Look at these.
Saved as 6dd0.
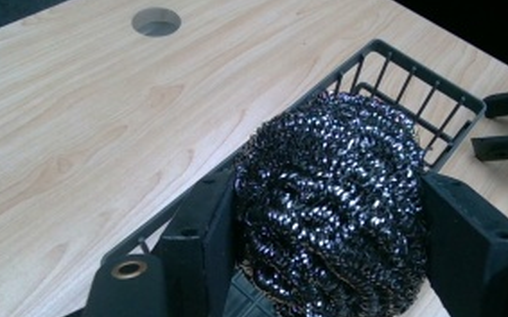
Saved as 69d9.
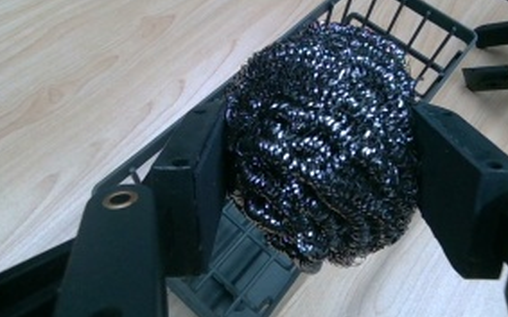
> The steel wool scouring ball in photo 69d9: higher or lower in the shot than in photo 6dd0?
higher
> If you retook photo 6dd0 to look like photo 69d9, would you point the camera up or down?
down
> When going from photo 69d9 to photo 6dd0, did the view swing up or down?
up
